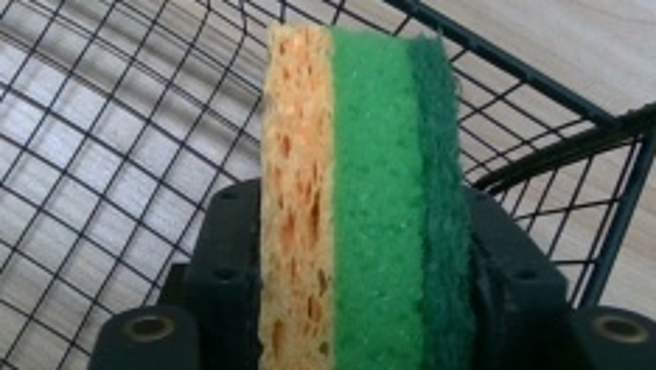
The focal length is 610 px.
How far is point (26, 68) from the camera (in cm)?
17.7
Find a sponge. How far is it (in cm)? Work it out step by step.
Position in the image: (365, 228)
Endpoints: (262, 274), (464, 278)
Apparent size = √((464 - 262)² + (278 - 274)²) = 202 px
Actual size ≈ 2.6 cm
Distance = focal length · actual size / apparent size = 610 · 2.6 / 202 = 7.9 cm
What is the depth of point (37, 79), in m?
0.177
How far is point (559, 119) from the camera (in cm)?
19.5
